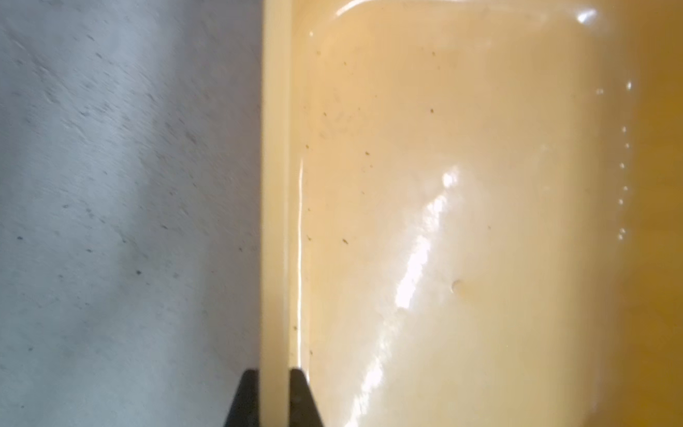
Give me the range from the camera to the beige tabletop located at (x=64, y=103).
roughly 4.2 inches

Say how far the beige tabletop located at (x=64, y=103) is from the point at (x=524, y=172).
roughly 7.0 inches

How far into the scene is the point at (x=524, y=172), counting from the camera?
roughly 6.1 inches

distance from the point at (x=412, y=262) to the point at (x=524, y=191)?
roughly 2.1 inches

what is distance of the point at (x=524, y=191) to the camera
roughly 6.2 inches

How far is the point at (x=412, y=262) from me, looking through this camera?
roughly 5.8 inches

